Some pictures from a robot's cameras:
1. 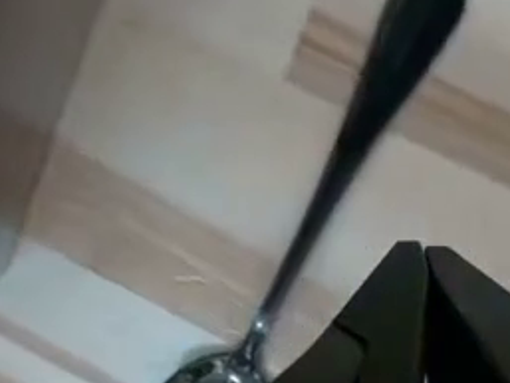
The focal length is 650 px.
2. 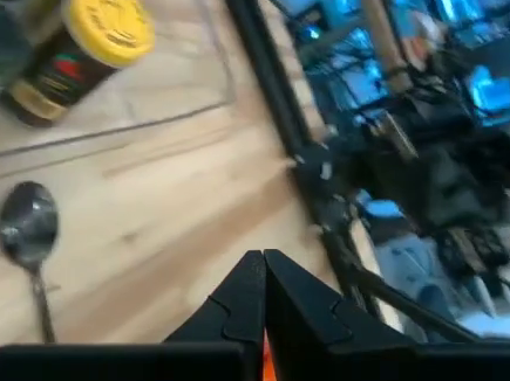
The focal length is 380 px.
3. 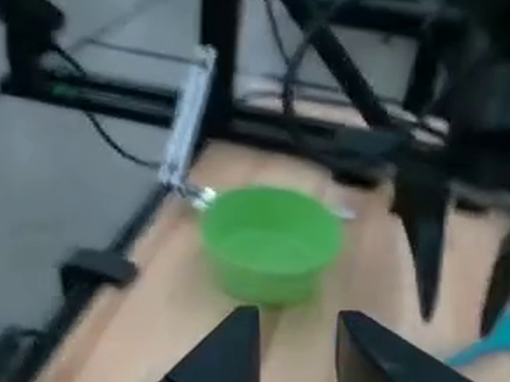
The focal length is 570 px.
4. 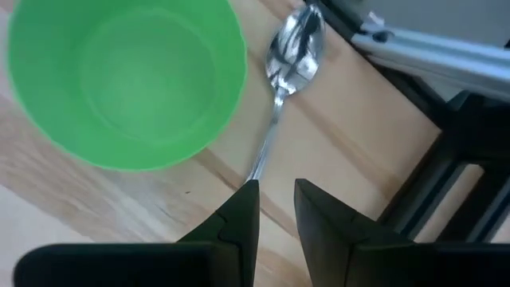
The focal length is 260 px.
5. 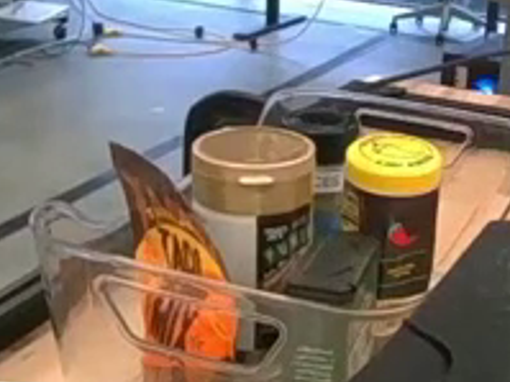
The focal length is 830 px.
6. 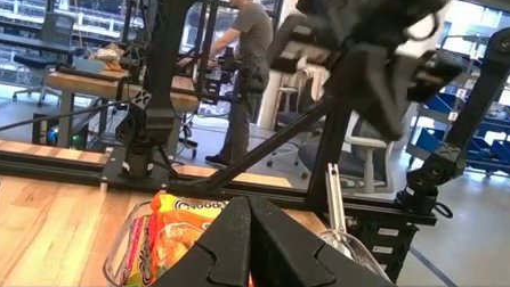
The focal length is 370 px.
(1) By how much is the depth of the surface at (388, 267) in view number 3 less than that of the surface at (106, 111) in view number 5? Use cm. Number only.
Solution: 313.5
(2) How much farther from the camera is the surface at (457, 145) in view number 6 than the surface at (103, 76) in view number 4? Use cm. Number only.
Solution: 61.6
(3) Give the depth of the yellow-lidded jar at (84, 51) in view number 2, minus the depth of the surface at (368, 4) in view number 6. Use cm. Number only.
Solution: -13.6
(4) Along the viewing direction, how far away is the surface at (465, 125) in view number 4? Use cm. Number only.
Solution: 19.1
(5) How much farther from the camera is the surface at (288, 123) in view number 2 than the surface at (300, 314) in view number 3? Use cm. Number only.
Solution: 13.3
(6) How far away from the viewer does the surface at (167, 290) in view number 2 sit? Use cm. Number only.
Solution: 32.5
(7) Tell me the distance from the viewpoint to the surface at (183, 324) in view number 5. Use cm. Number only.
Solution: 36.4
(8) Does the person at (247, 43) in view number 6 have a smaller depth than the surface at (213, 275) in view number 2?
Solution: no
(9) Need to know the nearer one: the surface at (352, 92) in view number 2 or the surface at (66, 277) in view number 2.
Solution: surface at (66, 277) in view number 2
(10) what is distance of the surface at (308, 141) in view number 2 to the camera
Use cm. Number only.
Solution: 60.4
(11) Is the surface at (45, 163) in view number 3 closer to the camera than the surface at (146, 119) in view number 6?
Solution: no
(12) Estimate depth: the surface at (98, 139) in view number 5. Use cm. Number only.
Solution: 335.0
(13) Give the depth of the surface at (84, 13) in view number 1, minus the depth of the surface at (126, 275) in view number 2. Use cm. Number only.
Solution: -9.2
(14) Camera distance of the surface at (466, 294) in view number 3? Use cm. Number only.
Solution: 48.5
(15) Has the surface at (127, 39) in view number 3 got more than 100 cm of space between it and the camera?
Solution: yes
